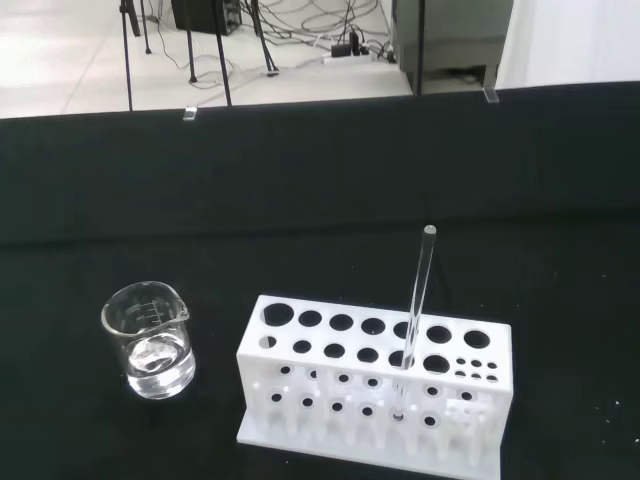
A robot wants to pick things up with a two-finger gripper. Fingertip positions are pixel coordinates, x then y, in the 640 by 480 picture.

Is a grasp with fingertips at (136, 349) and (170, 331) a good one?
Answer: No

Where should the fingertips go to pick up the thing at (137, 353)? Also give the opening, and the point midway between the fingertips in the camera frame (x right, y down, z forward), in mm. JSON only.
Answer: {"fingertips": [[98, 345], [194, 309]], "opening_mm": 90, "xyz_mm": [-163, 80, 572]}

